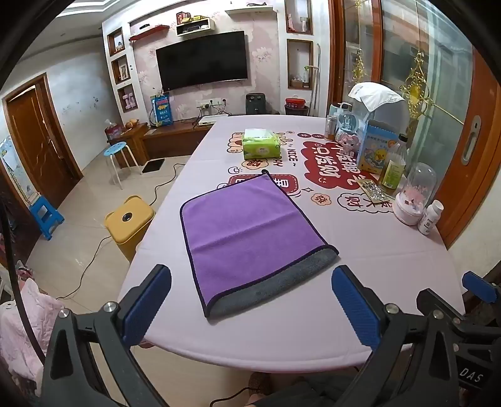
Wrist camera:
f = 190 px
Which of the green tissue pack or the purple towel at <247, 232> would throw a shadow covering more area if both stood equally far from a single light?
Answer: The purple towel
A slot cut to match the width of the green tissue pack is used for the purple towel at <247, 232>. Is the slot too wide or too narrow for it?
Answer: Too narrow
